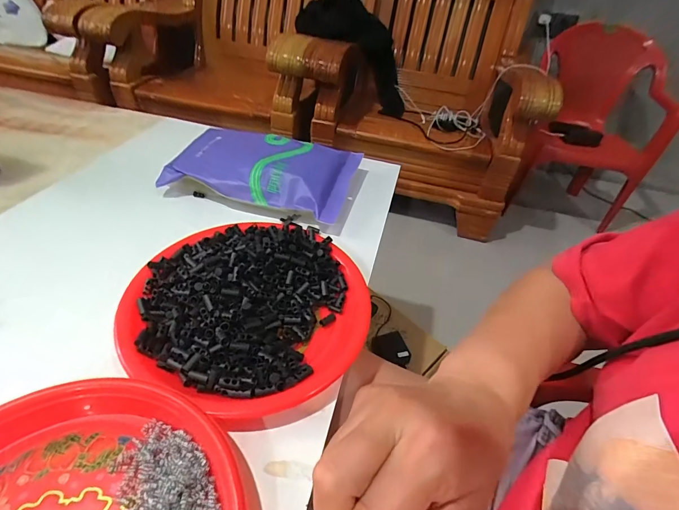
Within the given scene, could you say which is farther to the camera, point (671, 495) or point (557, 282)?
point (557, 282)

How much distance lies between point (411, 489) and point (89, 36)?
1.532m

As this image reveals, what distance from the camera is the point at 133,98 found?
1.295m

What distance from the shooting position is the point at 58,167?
0.621 m

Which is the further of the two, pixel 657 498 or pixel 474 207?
pixel 474 207

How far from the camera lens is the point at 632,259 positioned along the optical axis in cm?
25.0

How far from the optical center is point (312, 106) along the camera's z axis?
131.4 centimetres

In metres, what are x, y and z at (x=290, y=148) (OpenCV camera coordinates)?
(-0.083, -0.180, 0.602)

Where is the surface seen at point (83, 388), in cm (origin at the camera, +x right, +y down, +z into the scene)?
(-21.4, 11.2, 29.7)

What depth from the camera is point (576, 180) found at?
172.4 centimetres

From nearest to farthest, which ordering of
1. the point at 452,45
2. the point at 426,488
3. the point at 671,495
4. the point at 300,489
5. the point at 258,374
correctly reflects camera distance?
1. the point at 426,488
2. the point at 671,495
3. the point at 300,489
4. the point at 258,374
5. the point at 452,45

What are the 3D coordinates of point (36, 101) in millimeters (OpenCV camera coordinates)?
(-679, -345, 797)

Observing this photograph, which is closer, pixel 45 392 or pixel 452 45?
pixel 45 392

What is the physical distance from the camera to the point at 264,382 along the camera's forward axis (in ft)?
1.068

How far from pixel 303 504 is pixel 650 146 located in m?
1.615

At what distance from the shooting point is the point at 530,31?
1.520m

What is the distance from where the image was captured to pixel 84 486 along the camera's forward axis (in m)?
0.268

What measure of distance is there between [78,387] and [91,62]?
1394 millimetres

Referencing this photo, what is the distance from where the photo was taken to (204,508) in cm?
26.0

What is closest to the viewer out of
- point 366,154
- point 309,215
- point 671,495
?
point 671,495

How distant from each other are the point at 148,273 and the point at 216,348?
5.35 inches

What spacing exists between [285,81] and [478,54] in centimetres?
92.5

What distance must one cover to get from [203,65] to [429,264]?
141.3cm
